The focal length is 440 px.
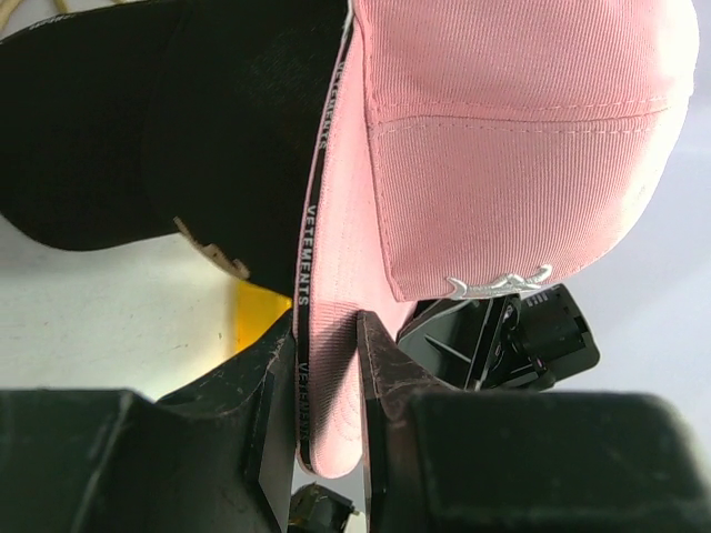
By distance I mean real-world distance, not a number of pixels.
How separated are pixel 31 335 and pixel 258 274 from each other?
167 mm

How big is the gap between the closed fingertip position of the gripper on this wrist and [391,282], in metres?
0.029

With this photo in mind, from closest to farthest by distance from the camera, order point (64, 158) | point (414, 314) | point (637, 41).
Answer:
point (637, 41), point (64, 158), point (414, 314)

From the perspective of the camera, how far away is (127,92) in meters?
0.163

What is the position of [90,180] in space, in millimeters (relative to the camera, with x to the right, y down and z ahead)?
(-111, -39, 187)

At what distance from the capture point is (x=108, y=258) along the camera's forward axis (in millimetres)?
288

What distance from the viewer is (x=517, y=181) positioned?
0.404ft

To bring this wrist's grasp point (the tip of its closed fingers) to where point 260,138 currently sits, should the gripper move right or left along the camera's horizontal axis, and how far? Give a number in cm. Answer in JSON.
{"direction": "left", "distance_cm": 2.3}

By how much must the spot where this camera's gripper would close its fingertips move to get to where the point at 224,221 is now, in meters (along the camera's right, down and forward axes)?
(-0.039, -0.035, 0.008)

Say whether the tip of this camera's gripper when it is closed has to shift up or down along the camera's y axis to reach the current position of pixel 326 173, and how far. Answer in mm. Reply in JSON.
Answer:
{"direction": "up", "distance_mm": 42}

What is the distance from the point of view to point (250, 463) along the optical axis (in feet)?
0.245

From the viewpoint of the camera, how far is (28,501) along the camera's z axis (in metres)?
0.029

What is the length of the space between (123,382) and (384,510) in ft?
1.000

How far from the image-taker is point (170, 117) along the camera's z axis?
154 millimetres

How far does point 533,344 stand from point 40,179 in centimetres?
35.0

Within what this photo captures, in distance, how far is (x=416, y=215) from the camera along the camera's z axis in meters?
0.142

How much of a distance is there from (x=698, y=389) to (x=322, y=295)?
2.504ft

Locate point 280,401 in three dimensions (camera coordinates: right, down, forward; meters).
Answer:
(-0.016, 0.031, 0.102)

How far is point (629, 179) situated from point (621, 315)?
2.155 feet

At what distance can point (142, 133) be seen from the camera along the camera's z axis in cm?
16.2

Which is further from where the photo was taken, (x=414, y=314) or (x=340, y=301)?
(x=414, y=314)

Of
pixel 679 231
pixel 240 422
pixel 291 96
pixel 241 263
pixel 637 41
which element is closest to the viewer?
pixel 240 422

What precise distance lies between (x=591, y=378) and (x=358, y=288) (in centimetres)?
68.2

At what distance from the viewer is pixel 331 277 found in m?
0.124

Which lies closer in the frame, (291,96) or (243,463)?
(243,463)

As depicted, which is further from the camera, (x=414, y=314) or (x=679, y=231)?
(x=679, y=231)

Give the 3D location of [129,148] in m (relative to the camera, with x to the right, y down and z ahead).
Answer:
(-0.087, -0.049, 0.172)
